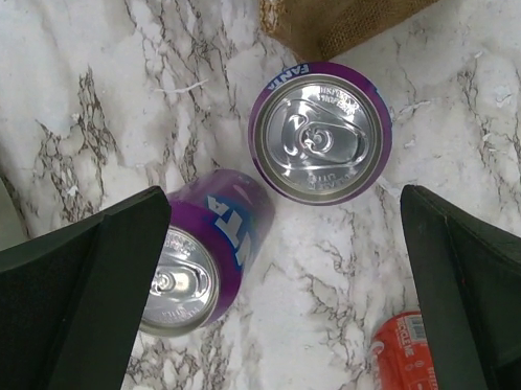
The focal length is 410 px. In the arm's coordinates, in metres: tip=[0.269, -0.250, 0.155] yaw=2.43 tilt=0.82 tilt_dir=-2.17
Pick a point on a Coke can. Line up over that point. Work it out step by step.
Coke can: at (401, 352)
Going straight down, the gripper lands at: (293, 184)
Error right in the picture ≈ 0.055 m
Error up in the picture ≈ -0.113 m
Picture right, in the arm's axes = (cos(yaw), sin(yaw)) = (cos(2.43), sin(2.43)) = (-0.757, 0.653)
Picture up, in the arm's axes = (-sin(yaw), cos(yaw)) = (-0.653, -0.757)
Move = error right × picture right + error up × picture up = 0.055 × (-0.757, 0.653) + (-0.113) × (-0.653, -0.757) = (0.032, 0.121) m
Target = tip + move = (0.269, -0.250) + (0.032, 0.121) = (0.301, -0.129) m
Distance to move = √(0.032² + 0.121²) = 0.125 m
Lined up before moving (within 0.02 m)? 0.125 ≥ 0.02, so no
